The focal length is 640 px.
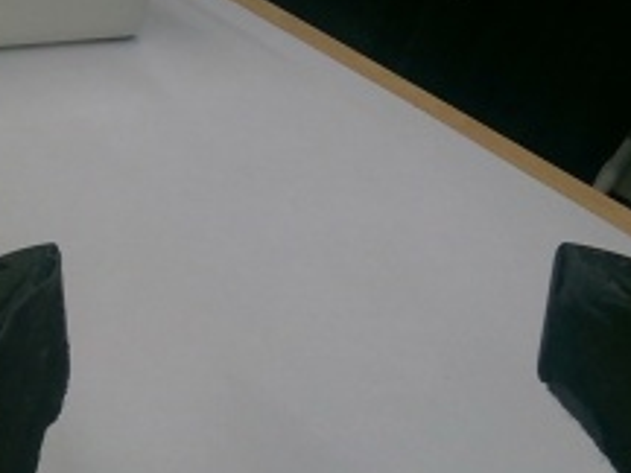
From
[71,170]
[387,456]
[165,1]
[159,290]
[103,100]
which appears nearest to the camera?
[387,456]

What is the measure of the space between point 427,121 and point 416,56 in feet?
3.977

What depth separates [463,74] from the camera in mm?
1814

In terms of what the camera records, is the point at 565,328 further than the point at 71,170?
No

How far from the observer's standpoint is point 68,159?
291mm

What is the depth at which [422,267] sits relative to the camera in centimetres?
32.1

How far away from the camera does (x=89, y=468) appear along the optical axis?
178 millimetres

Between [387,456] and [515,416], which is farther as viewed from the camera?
[515,416]

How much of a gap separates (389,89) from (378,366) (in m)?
0.349

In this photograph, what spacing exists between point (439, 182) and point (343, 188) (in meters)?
0.076

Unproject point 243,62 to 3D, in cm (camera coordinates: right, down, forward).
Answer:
(-5.2, -12.4, 45.3)

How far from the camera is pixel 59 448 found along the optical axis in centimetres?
17.9

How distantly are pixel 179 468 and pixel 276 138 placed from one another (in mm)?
230

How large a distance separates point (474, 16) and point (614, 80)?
444mm

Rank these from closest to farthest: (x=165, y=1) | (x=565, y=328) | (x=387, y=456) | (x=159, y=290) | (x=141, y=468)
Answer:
(x=565, y=328) → (x=141, y=468) → (x=387, y=456) → (x=159, y=290) → (x=165, y=1)

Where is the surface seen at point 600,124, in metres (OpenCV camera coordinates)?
(0.786, -0.314, 1.860)

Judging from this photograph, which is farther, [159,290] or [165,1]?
[165,1]

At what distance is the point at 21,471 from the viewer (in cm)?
7.6

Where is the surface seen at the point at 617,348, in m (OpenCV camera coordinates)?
(0.037, 0.014, 0.083)

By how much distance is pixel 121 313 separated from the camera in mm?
228

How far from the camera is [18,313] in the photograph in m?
0.075

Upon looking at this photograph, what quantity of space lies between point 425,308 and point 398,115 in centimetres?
21.0

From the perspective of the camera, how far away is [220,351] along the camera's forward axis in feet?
0.759
